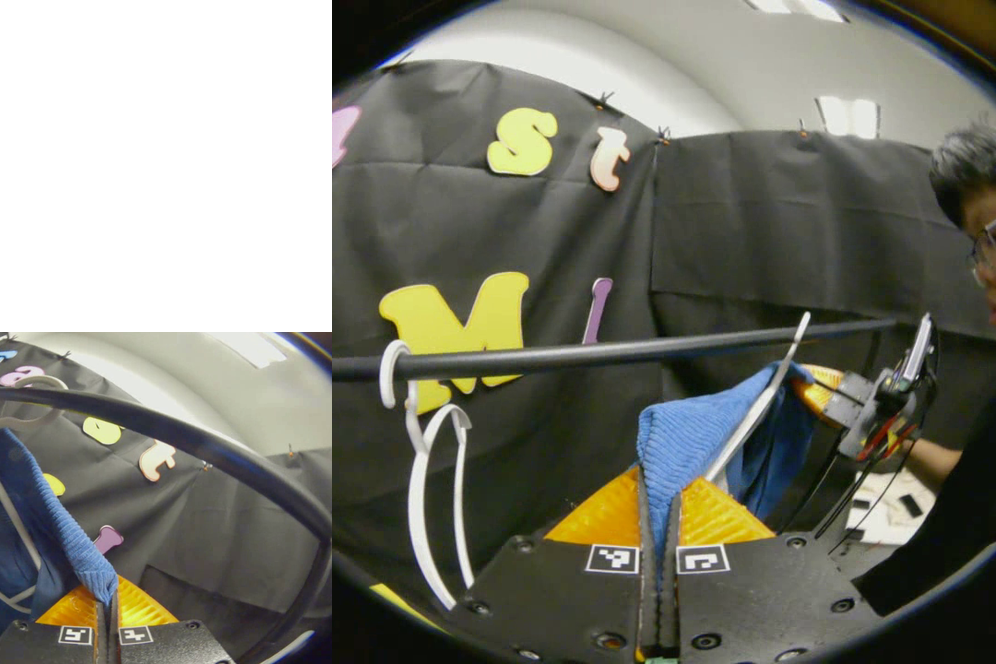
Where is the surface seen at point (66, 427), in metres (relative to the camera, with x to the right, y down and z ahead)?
(-0.399, -0.355, 0.636)

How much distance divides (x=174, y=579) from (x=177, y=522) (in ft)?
1.121

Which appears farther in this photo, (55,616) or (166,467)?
(166,467)

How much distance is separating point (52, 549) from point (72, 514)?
0.604 metres

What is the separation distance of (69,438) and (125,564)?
704mm

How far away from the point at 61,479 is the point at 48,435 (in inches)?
8.94

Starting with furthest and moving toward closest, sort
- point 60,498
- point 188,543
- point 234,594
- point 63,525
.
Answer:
1. point 188,543
2. point 60,498
3. point 234,594
4. point 63,525

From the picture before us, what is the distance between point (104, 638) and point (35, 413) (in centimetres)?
85.7

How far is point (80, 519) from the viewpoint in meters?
0.663

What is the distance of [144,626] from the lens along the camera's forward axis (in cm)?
6.2

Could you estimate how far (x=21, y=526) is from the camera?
0.361 ft

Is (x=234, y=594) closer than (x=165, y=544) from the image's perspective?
Yes

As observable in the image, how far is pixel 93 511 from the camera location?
70.4 cm

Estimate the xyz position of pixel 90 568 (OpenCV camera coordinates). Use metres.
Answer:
(-0.046, 0.052, 0.100)

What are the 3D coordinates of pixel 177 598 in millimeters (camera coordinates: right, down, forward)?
(78, 431, 609)

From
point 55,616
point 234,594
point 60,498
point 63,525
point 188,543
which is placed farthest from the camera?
point 188,543

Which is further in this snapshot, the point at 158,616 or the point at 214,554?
the point at 214,554

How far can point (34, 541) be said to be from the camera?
4.41 inches

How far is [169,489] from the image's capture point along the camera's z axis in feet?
3.194

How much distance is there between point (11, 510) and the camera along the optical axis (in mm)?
105

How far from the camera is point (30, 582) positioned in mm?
117

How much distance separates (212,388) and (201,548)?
78.46 inches

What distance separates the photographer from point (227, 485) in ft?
2.938
